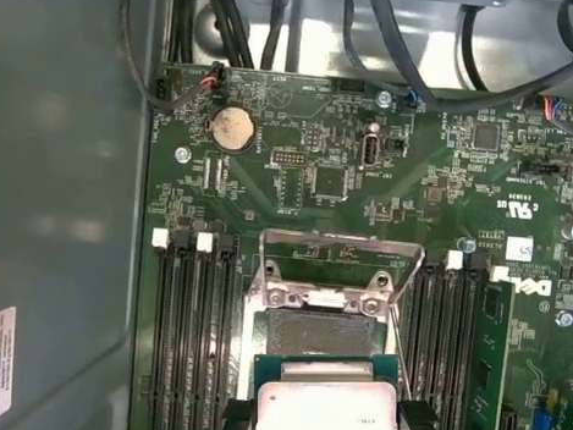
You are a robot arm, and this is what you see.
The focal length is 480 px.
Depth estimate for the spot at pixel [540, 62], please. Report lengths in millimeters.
That's 250mm.

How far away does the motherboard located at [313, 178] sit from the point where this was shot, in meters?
It's 0.240m away.

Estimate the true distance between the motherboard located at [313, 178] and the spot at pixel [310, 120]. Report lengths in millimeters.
That's roughly 29mm.

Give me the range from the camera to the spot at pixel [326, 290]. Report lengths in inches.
Maybe 9.2in.

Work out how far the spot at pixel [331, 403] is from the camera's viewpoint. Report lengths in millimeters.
Maybe 139mm.

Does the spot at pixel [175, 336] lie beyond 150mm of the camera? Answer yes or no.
yes

